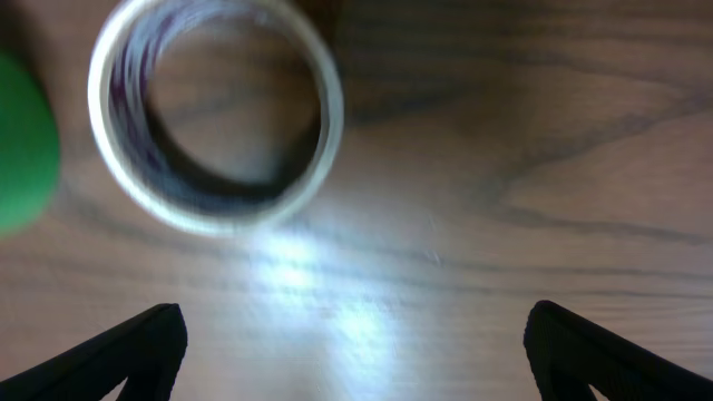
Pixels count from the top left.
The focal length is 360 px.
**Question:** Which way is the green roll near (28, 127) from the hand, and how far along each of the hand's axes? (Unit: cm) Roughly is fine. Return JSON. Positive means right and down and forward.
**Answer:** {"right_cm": -13, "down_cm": -4, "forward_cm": 6}

